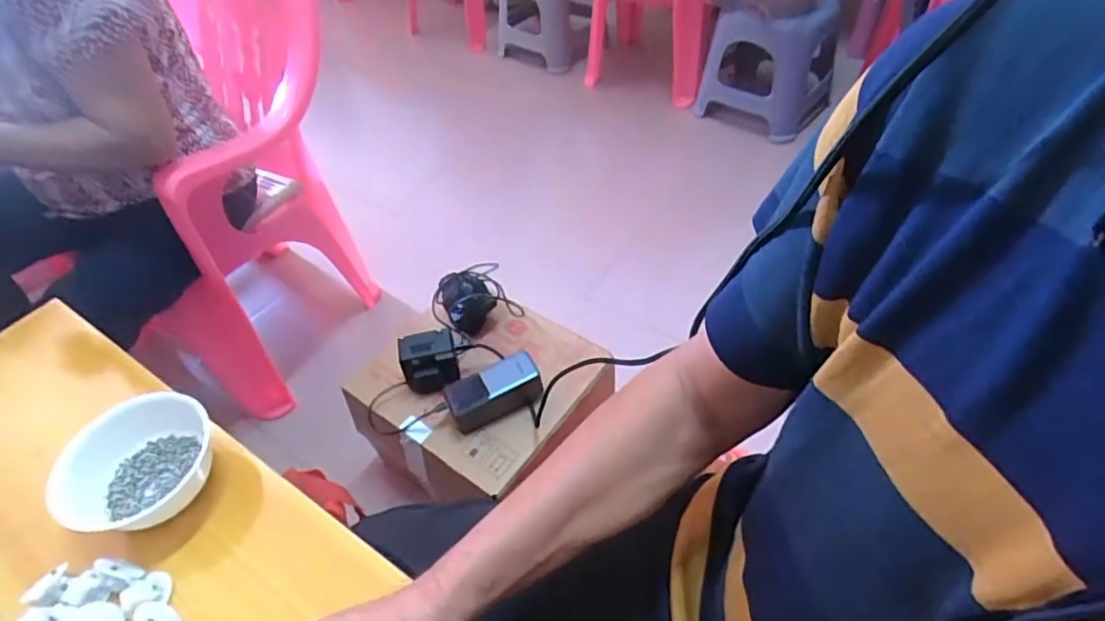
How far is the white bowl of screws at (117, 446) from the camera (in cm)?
48.9
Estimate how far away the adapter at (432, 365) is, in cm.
86.4
